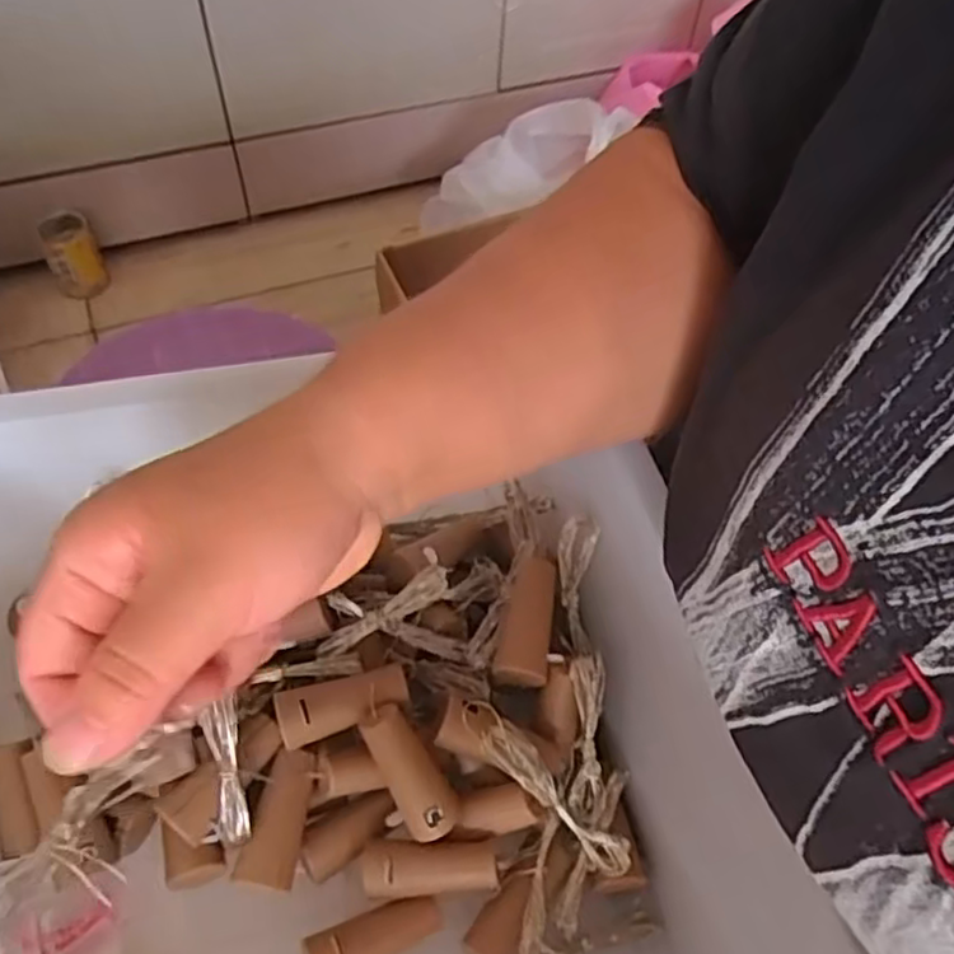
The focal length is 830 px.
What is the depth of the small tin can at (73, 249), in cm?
111.2
